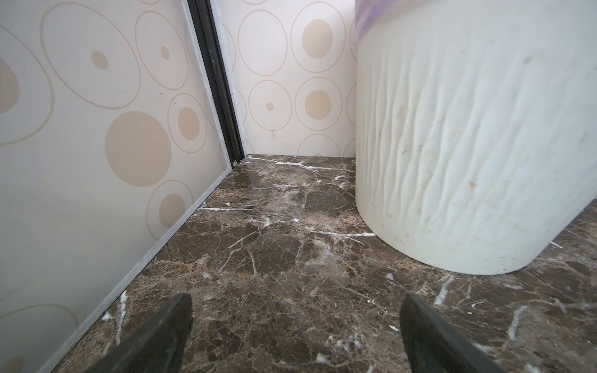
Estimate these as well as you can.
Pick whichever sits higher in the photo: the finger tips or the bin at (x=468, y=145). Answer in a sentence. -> The bin at (x=468, y=145) is higher in the photo.
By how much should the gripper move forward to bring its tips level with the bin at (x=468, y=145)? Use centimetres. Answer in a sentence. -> Looking down the gripper's axis, the fingertips are behind the bin at (x=468, y=145) by 8.6 cm.
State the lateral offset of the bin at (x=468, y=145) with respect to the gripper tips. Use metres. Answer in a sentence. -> Measured sideways from the fingers, the position of the bin at (x=468, y=145) is 0.128 m right.
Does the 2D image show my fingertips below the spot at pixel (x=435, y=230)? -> Yes.
